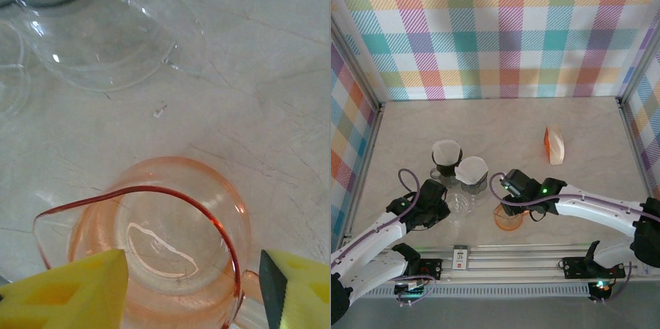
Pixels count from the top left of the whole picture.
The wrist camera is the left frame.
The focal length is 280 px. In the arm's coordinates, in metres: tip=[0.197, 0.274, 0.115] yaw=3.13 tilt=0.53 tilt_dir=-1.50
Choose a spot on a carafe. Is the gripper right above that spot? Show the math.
Carafe: pixel (172, 235)
Where the gripper would land: (200, 220)
Offset right in the image: about -0.020 m
Offset up in the image: about -0.010 m
Image right, in the arm's axes = (cos(yaw), sin(yaw)) = (cos(3.13), sin(3.13)) = (-1.000, 0.012)
Image up, in the arm's axes = (-sin(yaw), cos(yaw)) = (-0.012, -1.000)
Move = offset right * image right + offset up * image up = -0.020 * (-1.000, 0.012) + (-0.010) * (-0.012, -1.000) = (0.020, 0.010) m
Goal = tip + move = (0.197, 0.274) + (0.020, 0.010) = (0.217, 0.284) m
Length of the move = sqrt(0.020^2 + 0.010^2) = 0.022 m
Lined up (within 0.02 m)? 0.022 >= 0.02, so no
